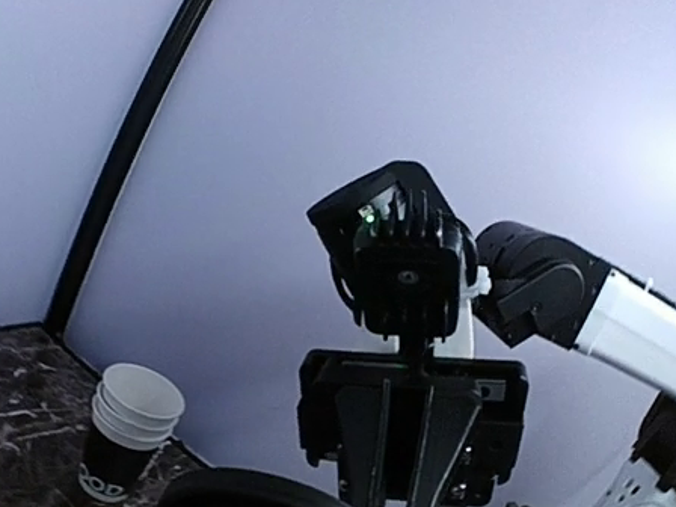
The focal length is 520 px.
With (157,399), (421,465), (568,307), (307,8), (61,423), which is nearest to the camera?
(421,465)

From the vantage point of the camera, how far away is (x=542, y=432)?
1.967 feet

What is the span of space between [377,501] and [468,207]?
50.4 centimetres

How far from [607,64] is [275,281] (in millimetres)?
530

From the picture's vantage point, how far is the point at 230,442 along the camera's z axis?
2.353 feet

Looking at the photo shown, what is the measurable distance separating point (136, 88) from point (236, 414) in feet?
1.703

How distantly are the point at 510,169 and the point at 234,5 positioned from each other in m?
0.471

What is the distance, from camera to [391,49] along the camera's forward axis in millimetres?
656

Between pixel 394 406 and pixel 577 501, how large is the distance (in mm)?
552

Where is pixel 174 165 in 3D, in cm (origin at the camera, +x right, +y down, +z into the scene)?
(-24.6, -13.5, 74.9)

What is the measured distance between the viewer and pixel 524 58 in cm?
60.5

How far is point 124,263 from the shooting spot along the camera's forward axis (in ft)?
2.536

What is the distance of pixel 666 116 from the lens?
553 mm

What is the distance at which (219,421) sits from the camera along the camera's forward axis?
2.370 feet

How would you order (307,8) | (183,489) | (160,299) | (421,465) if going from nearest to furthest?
(183,489), (421,465), (307,8), (160,299)

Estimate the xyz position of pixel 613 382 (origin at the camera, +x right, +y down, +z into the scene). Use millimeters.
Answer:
(348, 155, 574)

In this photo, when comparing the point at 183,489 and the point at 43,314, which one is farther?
the point at 43,314

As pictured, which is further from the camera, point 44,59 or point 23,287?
point 23,287

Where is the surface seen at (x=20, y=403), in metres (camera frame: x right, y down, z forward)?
(-0.392, 0.187, 0.540)

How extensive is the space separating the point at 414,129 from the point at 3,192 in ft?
1.816

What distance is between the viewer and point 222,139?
2.384 feet

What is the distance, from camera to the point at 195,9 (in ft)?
2.378

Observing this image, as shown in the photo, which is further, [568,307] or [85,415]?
[85,415]
